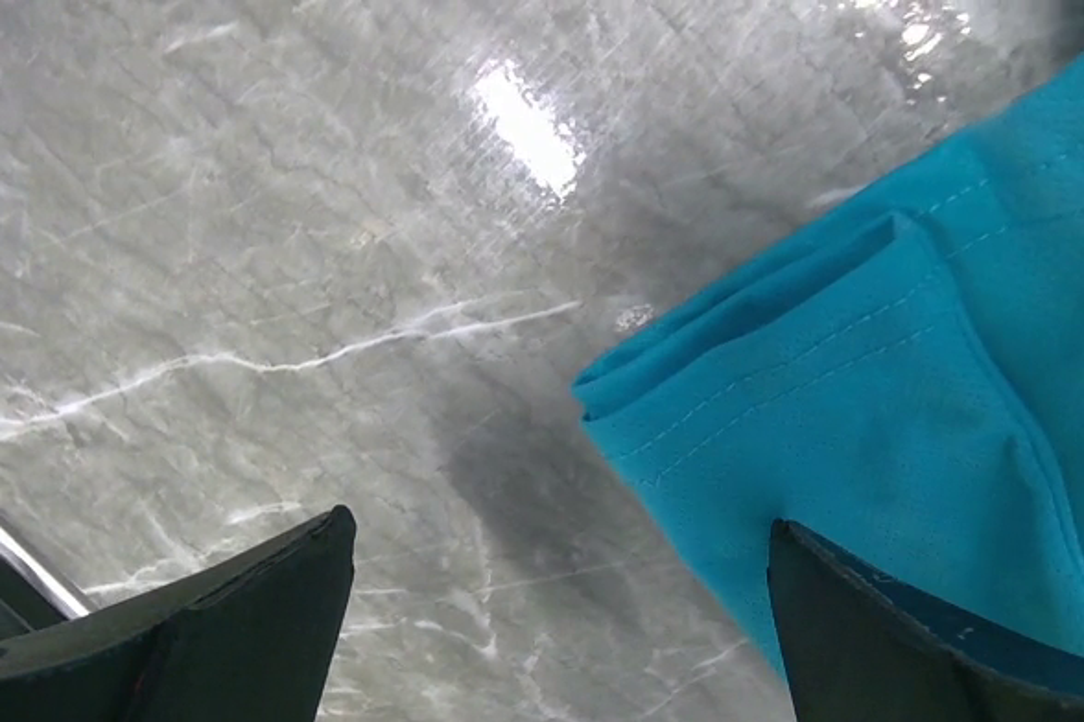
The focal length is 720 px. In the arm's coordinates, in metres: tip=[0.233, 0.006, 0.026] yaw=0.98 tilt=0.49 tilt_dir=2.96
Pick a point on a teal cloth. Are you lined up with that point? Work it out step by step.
Teal cloth: at (935, 378)
Spot straight below the gripper: (582, 484)
Offset right in the image: about 0.069 m
Offset up in the image: about 0.034 m
Image right, in the arm's axes = (cos(yaw), sin(yaw)) = (cos(0.98), sin(0.98)) = (0.557, 0.830)
Image up, in the arm's axes = (-sin(yaw), cos(yaw)) = (-0.830, 0.557)
Move = offset right * image right + offset up * image up = 0.069 * (0.557, 0.830) + 0.034 * (-0.830, 0.557) = (0.010, 0.076) m
New position = tip + move = (0.233, 0.006) + (0.010, 0.076) = (0.243, 0.082) m
Length of the move = sqrt(0.010^2 + 0.076^2) = 0.077 m
Lined up (within 0.02 m)? 0.077 >= 0.02, so no
